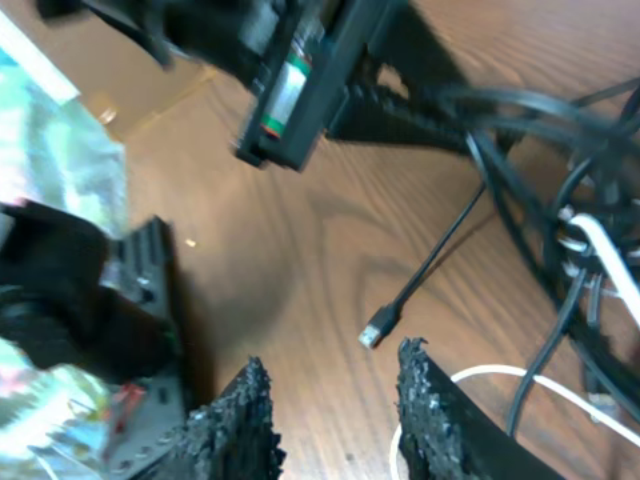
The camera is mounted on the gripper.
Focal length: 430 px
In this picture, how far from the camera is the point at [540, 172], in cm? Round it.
33
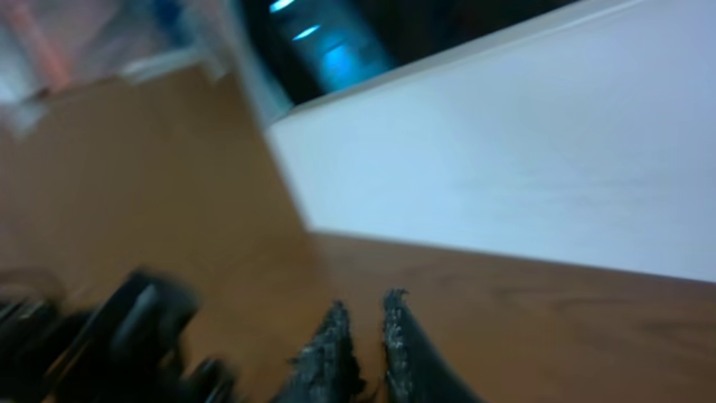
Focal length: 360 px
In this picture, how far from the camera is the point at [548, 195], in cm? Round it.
56
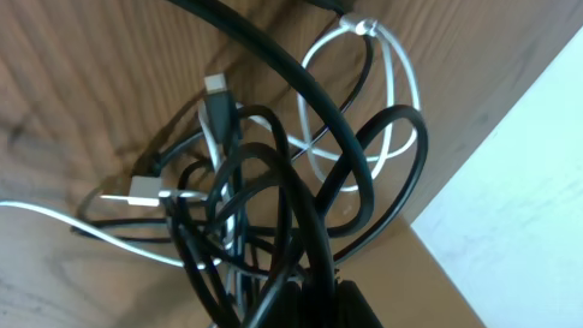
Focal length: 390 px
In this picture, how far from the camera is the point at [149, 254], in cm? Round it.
29
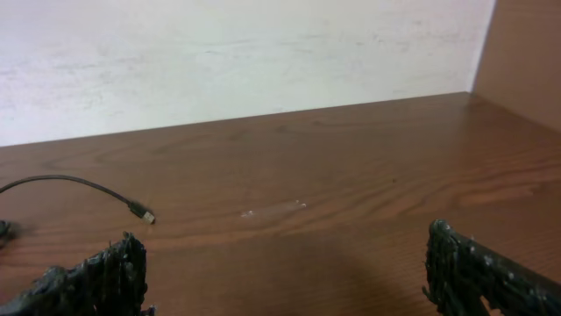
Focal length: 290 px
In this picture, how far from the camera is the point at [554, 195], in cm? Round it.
34
